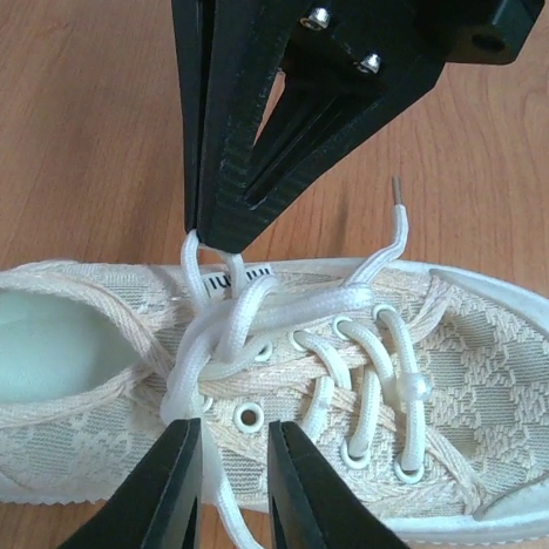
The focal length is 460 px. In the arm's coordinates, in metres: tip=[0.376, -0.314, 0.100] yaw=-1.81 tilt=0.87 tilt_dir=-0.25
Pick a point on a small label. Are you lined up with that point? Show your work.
Small label: pixel (217, 282)
Where the gripper would land, going straight down: (234, 460)
Gap right in the image ≈ -0.005 m
Gap up in the image ≈ 0.049 m
Image right, in the arm's axes = (cos(yaw), sin(yaw)) = (cos(-1.81), sin(-1.81)) = (-0.237, -0.972)
Image up, in the arm's axes = (-sin(yaw), cos(yaw)) = (0.972, -0.237)
Move = gap right × image right + gap up × image up = -0.005 × (-0.237, -0.972) + 0.049 × (0.972, -0.237) = (0.049, -0.007) m
Goal = tip + move = (0.376, -0.314) + (0.049, -0.007) = (0.425, -0.321) m
Distance to move = √(0.049² + (-0.007)²) = 0.049 m
Lined up (within 0.02 m)? 0.049 ≥ 0.02, so no
